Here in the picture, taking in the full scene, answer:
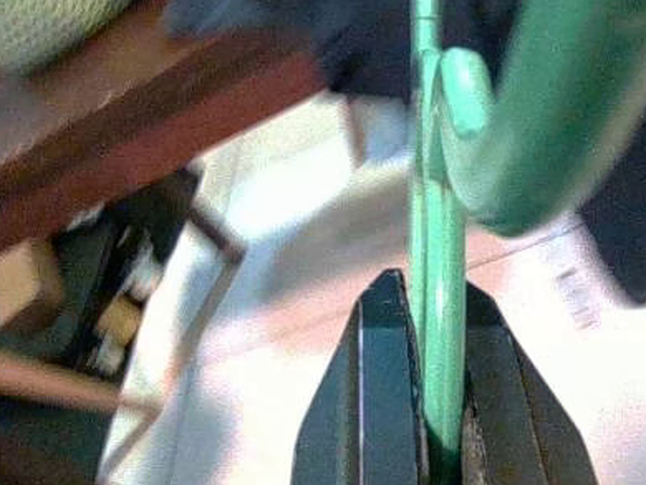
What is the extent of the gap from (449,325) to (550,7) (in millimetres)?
34

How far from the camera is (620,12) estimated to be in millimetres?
53

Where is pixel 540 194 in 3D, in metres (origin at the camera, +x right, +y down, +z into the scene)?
(0.020, -0.004, 0.060)

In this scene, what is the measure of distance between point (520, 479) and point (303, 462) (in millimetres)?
23

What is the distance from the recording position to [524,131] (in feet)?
0.193

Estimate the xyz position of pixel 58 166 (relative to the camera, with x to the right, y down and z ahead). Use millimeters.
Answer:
(-145, -42, 375)

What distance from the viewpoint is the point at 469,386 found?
0.077m

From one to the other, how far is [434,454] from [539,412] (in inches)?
0.53

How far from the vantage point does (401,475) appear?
67mm

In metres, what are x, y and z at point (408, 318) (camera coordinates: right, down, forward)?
(0.011, 0.010, 0.085)

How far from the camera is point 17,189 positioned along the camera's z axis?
15.46 inches

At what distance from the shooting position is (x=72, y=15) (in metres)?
0.407

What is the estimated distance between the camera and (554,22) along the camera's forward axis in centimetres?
5.6

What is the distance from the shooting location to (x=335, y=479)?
0.069m

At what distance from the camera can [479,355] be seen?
81 millimetres
